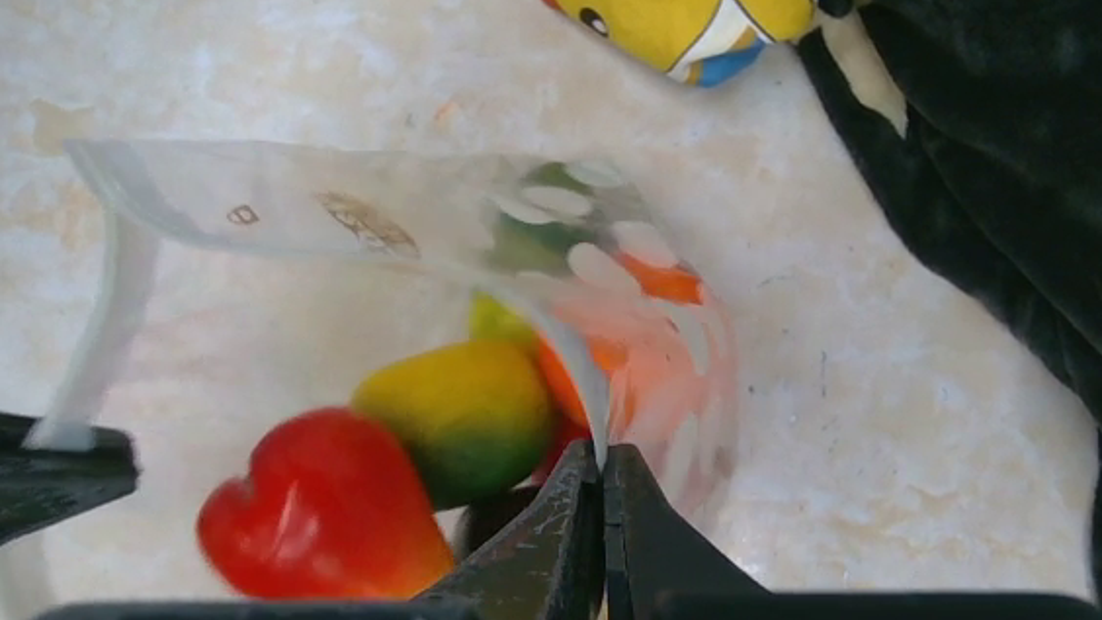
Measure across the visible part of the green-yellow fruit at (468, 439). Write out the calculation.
Actual size: about 5.5 cm
Endpoints: (429, 353), (494, 494)
Size in the image = sqrt((494 - 429)^2 + (494 - 353)^2) = 155 px
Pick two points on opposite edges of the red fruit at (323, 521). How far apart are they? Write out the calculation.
Actual size: about 6.1 cm
Endpoints: (219, 574), (416, 475)
Size in the image = sqrt((416 - 219)^2 + (574 - 475)^2) = 220 px
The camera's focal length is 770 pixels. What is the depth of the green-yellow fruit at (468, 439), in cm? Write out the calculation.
Depth = focal length * actual size / size in the image = 770 * 5.5 / 155 = 27.3 cm
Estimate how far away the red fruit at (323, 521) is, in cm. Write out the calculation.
Depth = focal length * actual size / size in the image = 770 * 6.1 / 220 = 21.4 cm
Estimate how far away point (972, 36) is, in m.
0.33
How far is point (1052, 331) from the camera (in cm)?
37.9
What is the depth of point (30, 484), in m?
0.16
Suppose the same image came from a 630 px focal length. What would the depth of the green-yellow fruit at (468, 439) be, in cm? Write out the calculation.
Depth = focal length * actual size / size in the image = 630 * 5.5 / 155 = 22.4 cm
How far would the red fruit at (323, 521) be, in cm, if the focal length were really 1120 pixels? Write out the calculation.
Depth = focal length * actual size / size in the image = 1120 * 6.1 / 220 = 31.1 cm
